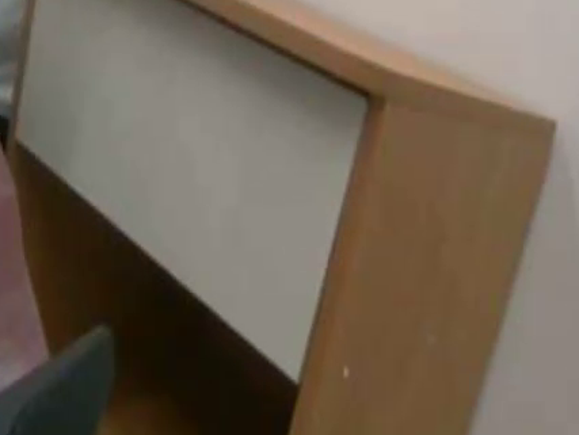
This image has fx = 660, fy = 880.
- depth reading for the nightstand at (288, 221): 43 cm
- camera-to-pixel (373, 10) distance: 78 cm
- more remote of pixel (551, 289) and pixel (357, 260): pixel (551, 289)
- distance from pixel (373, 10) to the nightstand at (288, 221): 40 cm
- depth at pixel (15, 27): 68 cm
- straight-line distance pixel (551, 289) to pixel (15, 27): 57 cm
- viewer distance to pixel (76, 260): 74 cm
